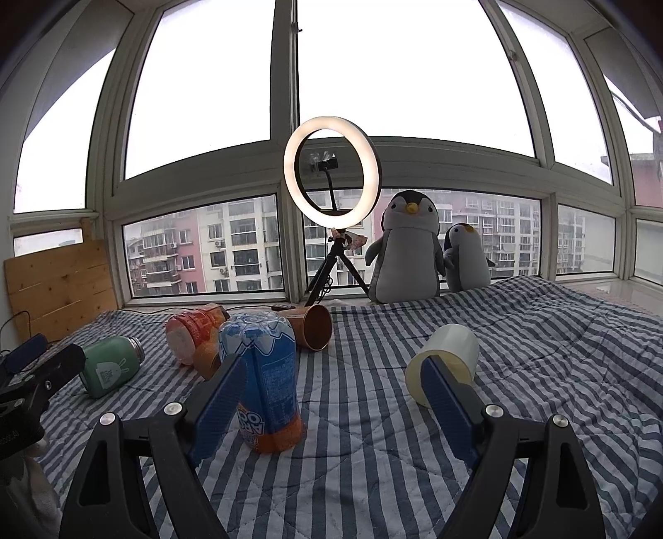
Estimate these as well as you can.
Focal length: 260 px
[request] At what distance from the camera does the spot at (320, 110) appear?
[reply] That's 619 millimeters.
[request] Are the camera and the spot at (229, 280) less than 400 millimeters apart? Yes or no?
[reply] no
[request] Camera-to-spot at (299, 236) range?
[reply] It's 667 millimeters away.
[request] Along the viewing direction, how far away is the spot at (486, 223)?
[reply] About 686 millimeters from the camera.
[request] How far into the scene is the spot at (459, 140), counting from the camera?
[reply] Depth: 630 millimeters.
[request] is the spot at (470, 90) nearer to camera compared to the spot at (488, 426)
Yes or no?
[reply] no
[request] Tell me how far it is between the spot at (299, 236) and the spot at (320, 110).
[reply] About 387 millimeters.
